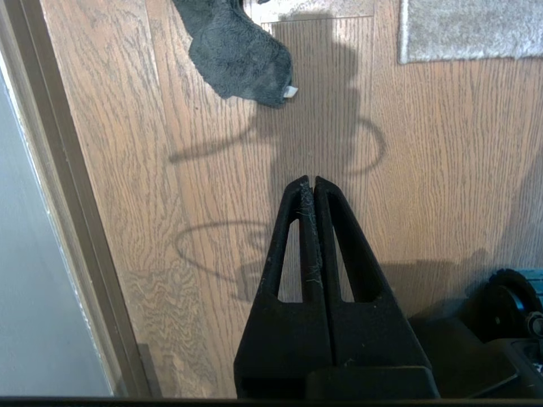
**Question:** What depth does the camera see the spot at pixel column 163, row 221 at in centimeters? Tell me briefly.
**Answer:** Estimated at 52.0cm.

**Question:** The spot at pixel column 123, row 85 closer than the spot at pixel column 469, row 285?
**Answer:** yes

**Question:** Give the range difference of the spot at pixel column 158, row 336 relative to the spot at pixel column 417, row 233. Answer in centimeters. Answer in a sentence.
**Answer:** The gap is 8.4cm.

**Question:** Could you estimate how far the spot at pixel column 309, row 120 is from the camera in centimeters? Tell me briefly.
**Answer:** Close to 45.8cm.

